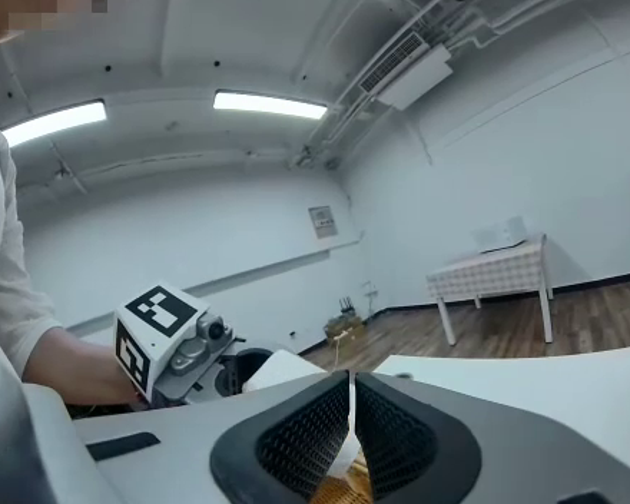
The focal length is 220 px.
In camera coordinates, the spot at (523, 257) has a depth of 1.1 m.
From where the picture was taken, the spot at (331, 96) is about 2.7 m away.
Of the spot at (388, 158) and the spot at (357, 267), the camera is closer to the spot at (388, 158).
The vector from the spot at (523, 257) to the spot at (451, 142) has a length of 1.8 m.
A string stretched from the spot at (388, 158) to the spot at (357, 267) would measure 1.9 m.
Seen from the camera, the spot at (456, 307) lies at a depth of 2.5 m.
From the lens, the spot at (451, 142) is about 2.2 m away.
